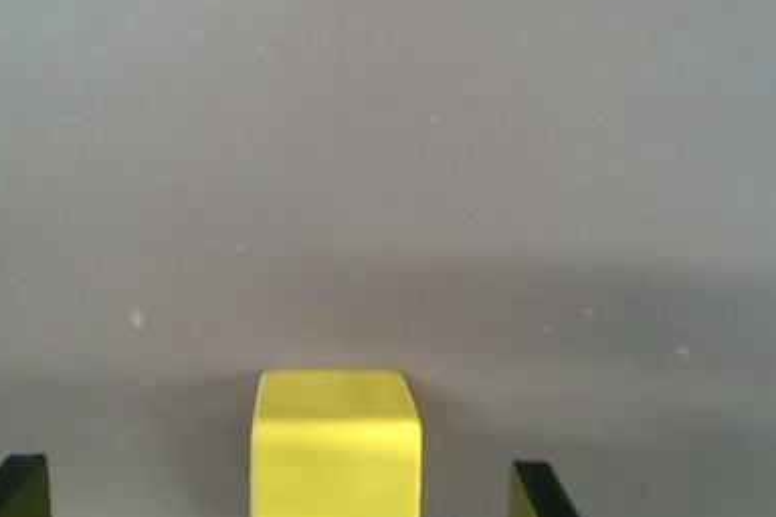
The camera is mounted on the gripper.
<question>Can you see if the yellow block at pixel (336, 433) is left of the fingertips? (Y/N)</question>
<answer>N</answer>
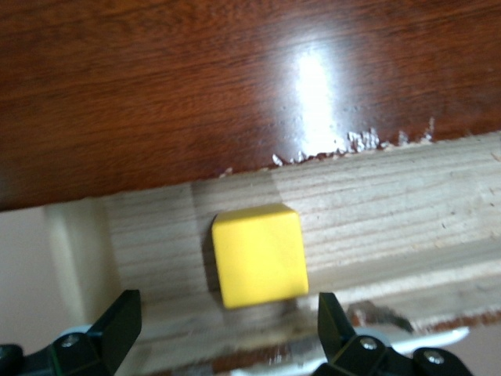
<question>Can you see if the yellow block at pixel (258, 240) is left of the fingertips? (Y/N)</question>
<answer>N</answer>
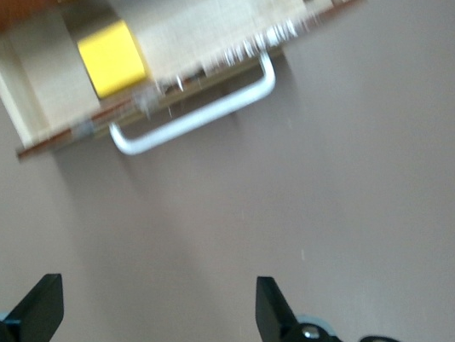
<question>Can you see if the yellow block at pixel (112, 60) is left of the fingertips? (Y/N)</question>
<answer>Y</answer>
